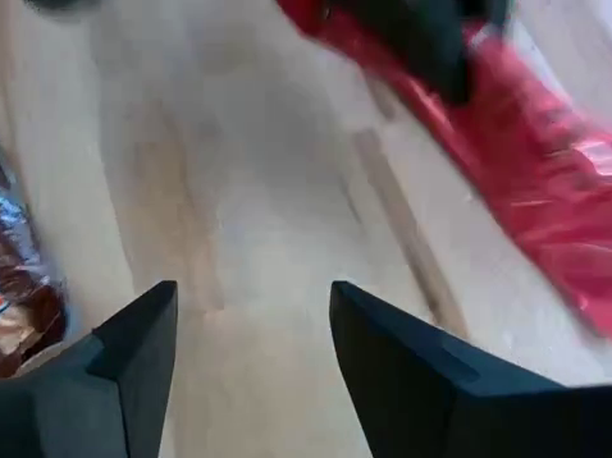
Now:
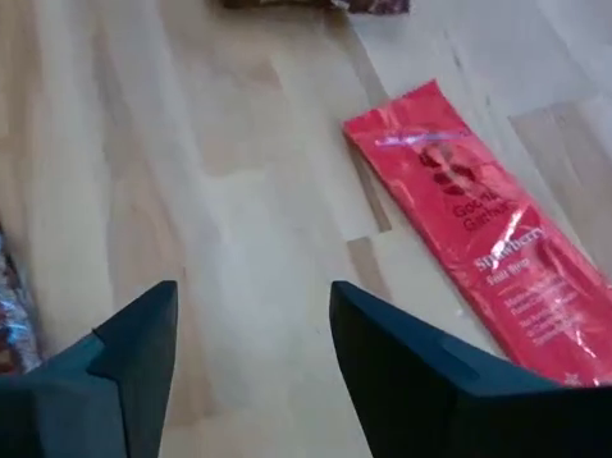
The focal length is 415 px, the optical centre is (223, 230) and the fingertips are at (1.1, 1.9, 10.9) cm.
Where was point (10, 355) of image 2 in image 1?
[5, 246]
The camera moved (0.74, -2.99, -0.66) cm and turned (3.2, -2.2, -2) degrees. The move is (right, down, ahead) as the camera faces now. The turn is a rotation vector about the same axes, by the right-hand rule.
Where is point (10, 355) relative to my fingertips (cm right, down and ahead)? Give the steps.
Same point in image 1: (5, 246)
Lens distortion: small
Without the rotation = (5, 246) rotated by (-3.2, 2.2, 2) degrees = (23, 262)
Shift in y = 262 − 355 = -93 px
Pixels from centre = 262 − 230 = 32 px
Depth = (focal length × move down − pixels from centre × move ahead) ÷ shift = (415 × (-2.99) − 32 × (-0.66)) ÷ (-93) = (-1240.85 − (-21.12)) ÷ (-93) = -1219.73 ÷ (-93) = 13.1 cm
Right of the camera = (x − centre x) × depth ÷ focal length = (10 − 223) × 13.1 ÷ 415 = -6.7 cm
Down from the camera = (y − centre y) × depth ÷ focal length = (355 − 230) × 13.1 ÷ 415 = 3.9 cm
Offset = (right, down, depth) − fingertips = (-6.7, 3.9, 13.1) − (1.1, 1.9, 10.9) = (-7.8, 2.0, 2.2) cm
Between the fingers? no
